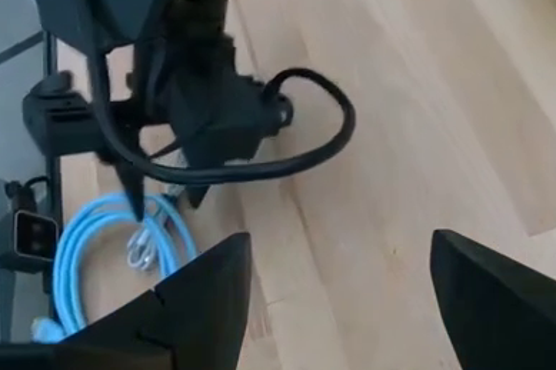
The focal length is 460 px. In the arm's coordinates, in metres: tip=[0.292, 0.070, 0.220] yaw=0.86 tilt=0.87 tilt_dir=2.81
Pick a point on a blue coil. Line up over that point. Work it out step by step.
Blue coil: pixel (115, 253)
Going straight down, the gripper lands at: (451, 333)
Offset right in the image ≈ -0.284 m
Offset up in the image ≈ 0.076 m
Image right, in the arm's axes = (cos(yaw), sin(yaw)) = (cos(0.86), sin(0.86)) = (0.652, 0.758)
Image up, in the arm's axes = (-sin(yaw), cos(yaw)) = (-0.758, 0.652)
Move = offset right × image right + offset up × image up = -0.284 × (0.652, 0.758) + 0.076 × (-0.758, 0.652) = (-0.243, -0.166) m
Target = tip + move = (0.292, 0.070) + (-0.243, -0.166) = (0.049, -0.096) m
Length of the move = √((-0.243)² + (-0.166)²) = 0.294 m
Lined up before the move (within 0.02 m)? 0.294 ≥ 0.02, so no
